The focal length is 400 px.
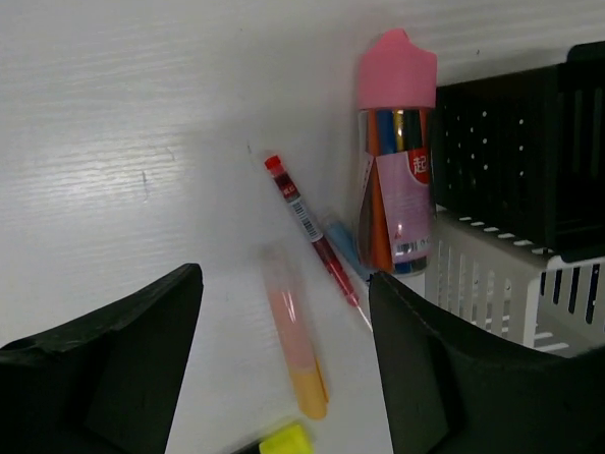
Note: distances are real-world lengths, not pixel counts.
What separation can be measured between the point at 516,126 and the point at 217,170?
158mm

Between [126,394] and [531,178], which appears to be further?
[531,178]

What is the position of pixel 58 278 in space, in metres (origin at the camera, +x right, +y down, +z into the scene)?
(-0.148, 0.031, 0.240)

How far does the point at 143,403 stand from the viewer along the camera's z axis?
3.74 inches

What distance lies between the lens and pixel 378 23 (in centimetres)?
23.2

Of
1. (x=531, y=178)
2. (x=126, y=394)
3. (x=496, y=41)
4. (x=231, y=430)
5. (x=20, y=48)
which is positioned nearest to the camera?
(x=126, y=394)

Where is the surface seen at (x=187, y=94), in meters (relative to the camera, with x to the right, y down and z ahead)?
(-0.065, -0.075, 0.225)

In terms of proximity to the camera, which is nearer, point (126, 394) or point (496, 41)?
point (126, 394)

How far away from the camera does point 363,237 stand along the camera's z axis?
0.239 m

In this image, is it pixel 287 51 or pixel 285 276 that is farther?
pixel 285 276

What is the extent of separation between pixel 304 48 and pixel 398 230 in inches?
4.59

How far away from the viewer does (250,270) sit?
10.15 inches

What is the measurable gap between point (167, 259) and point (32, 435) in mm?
193

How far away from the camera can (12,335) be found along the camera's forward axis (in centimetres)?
24.4

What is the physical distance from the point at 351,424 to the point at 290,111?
0.233 m

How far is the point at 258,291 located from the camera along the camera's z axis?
26.2cm

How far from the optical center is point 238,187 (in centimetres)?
24.3

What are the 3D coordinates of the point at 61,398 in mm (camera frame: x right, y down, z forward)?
(-39, 28, 63)

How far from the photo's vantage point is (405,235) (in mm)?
218

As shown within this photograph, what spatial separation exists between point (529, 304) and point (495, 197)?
5.3 cm

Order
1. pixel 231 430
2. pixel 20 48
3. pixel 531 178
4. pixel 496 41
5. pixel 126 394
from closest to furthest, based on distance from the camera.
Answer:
pixel 126 394 < pixel 531 178 < pixel 20 48 < pixel 496 41 < pixel 231 430

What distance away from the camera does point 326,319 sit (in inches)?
10.84

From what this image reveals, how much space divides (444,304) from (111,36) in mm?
247
